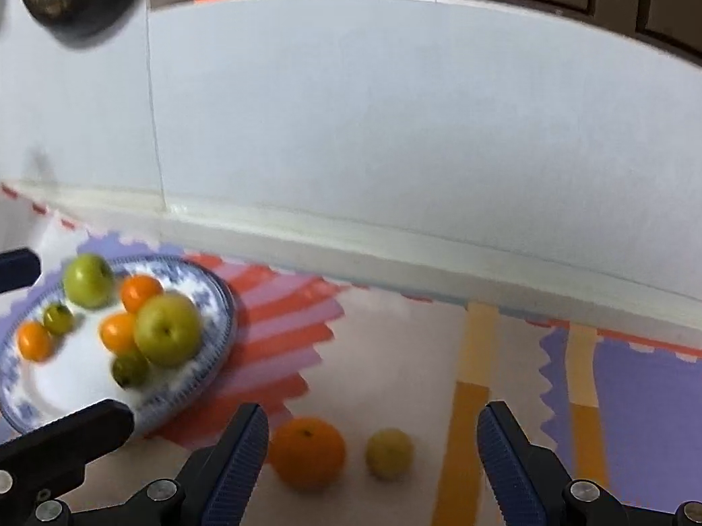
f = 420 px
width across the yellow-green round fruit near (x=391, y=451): 0.03 m
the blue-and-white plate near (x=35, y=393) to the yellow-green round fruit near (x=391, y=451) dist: 0.26 m
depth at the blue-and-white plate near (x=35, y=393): 0.23 m
